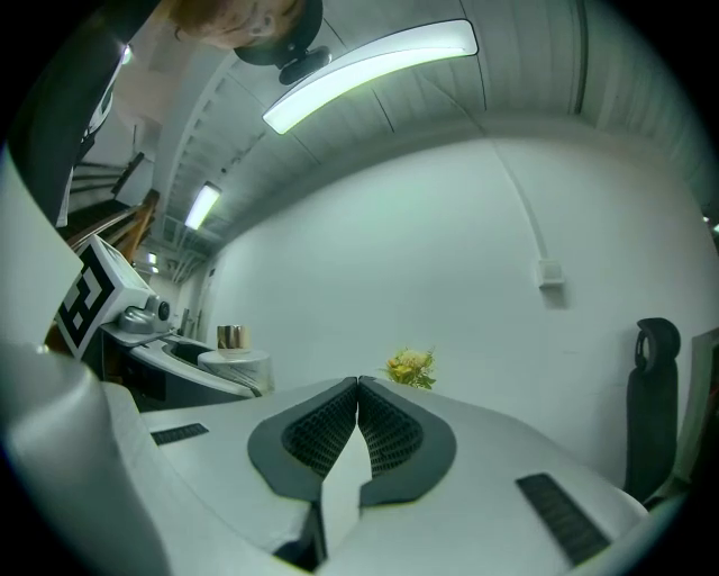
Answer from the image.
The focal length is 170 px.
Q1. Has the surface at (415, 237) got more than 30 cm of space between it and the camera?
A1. yep

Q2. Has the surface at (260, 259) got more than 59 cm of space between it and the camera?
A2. yep

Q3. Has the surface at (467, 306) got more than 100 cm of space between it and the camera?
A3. nope

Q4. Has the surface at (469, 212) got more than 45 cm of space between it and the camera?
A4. yep

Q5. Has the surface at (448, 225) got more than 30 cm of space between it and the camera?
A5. yep

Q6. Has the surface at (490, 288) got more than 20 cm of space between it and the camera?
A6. yep

